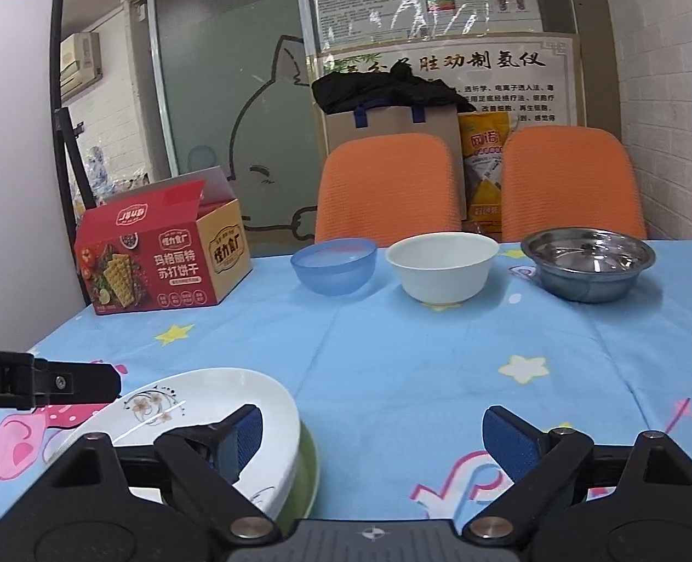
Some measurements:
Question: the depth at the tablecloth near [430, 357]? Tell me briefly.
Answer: 309 millimeters or so.

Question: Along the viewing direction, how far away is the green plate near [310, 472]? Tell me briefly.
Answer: Depth: 190 millimeters.

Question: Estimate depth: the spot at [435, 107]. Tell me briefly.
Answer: About 1127 millimeters.

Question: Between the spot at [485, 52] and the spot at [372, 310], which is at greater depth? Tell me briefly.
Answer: I'd go with the spot at [485, 52].

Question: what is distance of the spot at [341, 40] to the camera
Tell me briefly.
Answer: Around 1268 millimeters.

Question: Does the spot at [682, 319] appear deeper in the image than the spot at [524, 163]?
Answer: no

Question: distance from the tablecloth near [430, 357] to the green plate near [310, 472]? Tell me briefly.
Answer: Approximately 150 millimeters.

